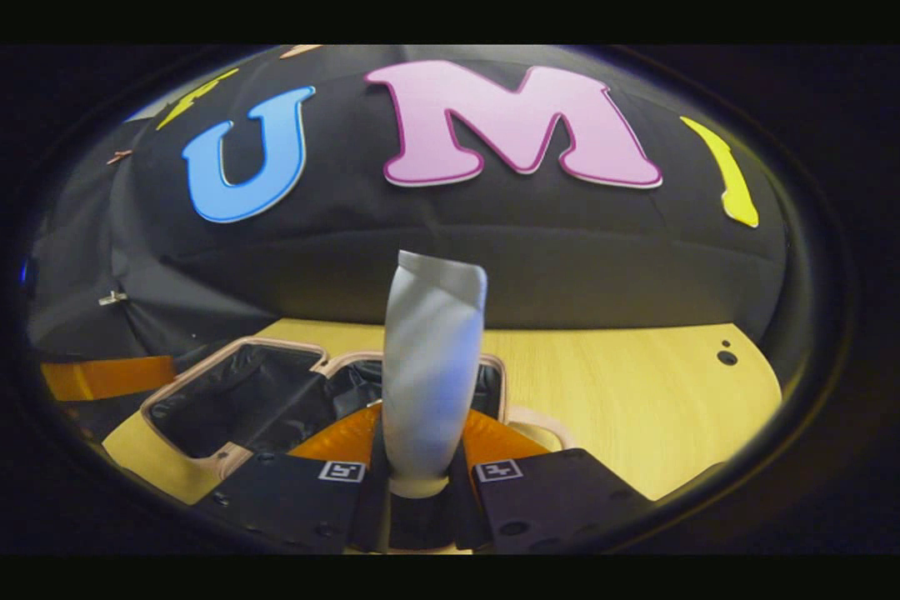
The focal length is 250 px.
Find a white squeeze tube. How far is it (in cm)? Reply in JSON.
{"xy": [433, 322], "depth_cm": 7.0}
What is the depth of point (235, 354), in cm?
33.9
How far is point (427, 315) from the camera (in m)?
0.071
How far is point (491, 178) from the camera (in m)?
0.247
